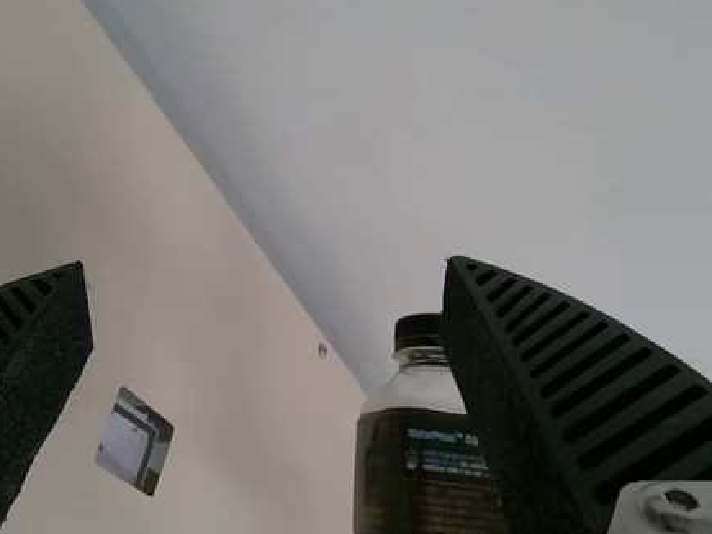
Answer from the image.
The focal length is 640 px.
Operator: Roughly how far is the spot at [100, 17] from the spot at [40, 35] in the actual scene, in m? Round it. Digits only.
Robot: 0.08
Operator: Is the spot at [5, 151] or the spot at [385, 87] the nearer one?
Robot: spot at [5, 151]
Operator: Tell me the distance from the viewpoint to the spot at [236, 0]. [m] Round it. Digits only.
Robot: 0.45
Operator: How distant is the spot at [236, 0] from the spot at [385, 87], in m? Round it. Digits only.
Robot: 0.13
